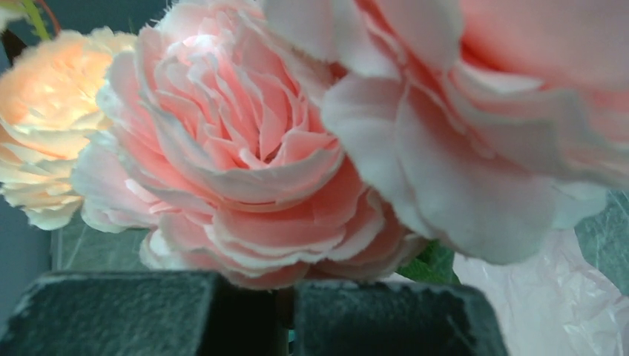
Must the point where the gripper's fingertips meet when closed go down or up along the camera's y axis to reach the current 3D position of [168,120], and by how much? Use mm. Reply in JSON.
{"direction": "up", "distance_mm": 32}

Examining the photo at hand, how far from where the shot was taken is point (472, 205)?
0.059 m

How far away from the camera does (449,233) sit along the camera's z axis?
0.192ft

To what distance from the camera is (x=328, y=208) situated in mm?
75

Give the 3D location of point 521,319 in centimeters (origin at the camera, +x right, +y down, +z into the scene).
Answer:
(36.2, 24.3, 55.2)

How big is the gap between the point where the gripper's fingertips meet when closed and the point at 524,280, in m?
0.610

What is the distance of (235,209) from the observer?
3.05 inches

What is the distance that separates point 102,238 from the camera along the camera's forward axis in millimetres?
478

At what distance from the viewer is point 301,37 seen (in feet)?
0.203

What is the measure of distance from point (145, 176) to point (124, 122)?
0.016 meters

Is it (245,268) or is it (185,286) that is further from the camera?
(245,268)

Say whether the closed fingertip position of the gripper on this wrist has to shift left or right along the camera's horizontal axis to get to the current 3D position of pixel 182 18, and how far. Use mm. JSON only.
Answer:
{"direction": "left", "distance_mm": 29}

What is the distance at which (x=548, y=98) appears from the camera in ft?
0.173

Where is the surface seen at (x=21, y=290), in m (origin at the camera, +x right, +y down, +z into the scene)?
(-0.368, 0.139, 0.398)

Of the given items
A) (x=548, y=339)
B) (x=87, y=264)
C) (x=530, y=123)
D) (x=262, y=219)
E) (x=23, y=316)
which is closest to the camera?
(x=23, y=316)

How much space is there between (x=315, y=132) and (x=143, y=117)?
0.044 m

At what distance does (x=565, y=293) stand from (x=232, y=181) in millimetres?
736

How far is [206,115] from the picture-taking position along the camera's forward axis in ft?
0.260

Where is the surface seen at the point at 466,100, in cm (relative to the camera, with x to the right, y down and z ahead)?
(2.7, -1.4, 5.6)

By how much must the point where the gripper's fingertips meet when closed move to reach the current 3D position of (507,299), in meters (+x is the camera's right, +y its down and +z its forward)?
(0.350, 0.194, 0.413)

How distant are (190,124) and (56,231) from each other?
536 mm

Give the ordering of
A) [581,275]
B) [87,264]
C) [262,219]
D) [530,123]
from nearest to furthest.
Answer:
1. [530,123]
2. [262,219]
3. [87,264]
4. [581,275]

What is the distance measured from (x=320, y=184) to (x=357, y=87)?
2.4cm

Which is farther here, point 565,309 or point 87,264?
point 565,309

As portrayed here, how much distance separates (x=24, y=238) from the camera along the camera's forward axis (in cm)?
41.7

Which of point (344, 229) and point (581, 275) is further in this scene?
point (581, 275)

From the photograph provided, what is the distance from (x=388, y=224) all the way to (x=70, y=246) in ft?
1.808
